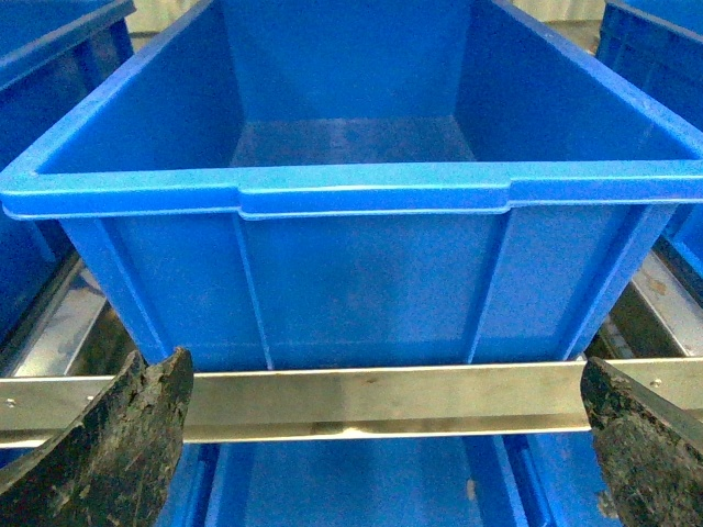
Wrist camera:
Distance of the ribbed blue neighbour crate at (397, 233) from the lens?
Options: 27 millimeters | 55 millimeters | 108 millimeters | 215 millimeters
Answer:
215 millimeters
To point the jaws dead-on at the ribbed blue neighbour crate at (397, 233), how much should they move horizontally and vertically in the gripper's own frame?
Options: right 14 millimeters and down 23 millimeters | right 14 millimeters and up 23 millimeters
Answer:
right 14 millimeters and down 23 millimeters
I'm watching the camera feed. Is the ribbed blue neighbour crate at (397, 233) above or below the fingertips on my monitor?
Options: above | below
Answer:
above
